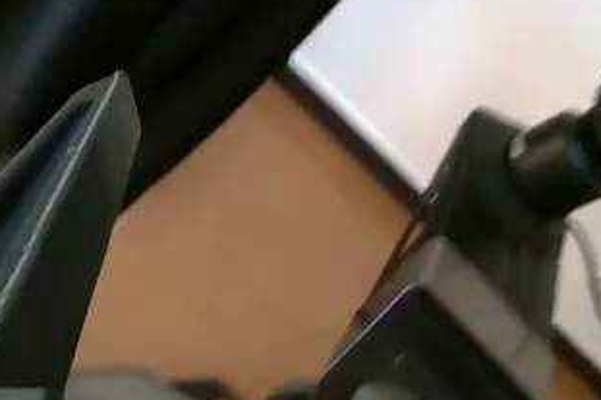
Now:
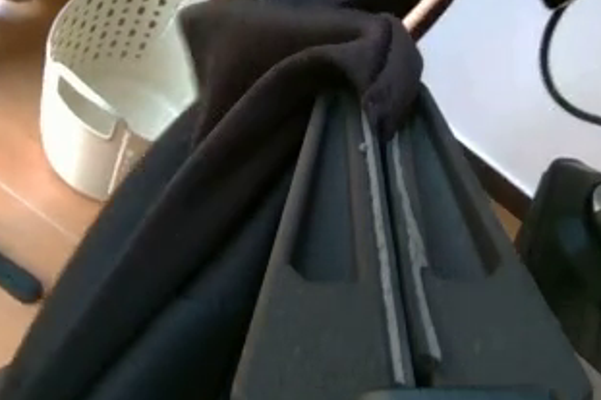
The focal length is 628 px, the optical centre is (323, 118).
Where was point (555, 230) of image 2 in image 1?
[474, 172]
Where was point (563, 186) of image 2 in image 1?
[482, 131]
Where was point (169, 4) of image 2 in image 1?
out of view
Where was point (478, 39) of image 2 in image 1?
[390, 26]
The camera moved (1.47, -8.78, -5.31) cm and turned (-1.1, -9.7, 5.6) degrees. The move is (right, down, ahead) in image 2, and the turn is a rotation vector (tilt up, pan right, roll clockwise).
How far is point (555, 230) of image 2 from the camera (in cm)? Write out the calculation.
Same point in image 1: (474, 172)
Lens distortion: small
With the camera's turn undone = (474, 172) rotated by (1.1, 9.7, -5.6) degrees = (596, 141)
Parallax in y = 141 - 230 = -89 px
Pixels from centre = 141 - 118 = 23 px
Depth = (focal length * move down - pixels from centre * move ahead) / parallax = (628 * (-8.78) - 23 * (-5.31)) / (-89) = (-5513.84 - (-122.13)) / (-89) = -5391.71 / (-89) = 60.6 cm
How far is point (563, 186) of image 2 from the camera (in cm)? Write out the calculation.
Same point in image 1: (482, 131)
Lens distortion: small
With the camera's turn undone = (482, 131) rotated by (1.1, 9.7, -5.6) degrees = (601, 97)
Parallax in y = 97 - 186 = -89 px
Pixels from centre = 97 - 118 = -21 px
Depth = (focal length * move down - pixels from centre * move ahead) / parallax = (628 * (-8.78) - (-21) * (-5.31)) / (-89) = (-5513.84 - 111.51) / (-89) = -5625.35 / (-89) = 63.2 cm
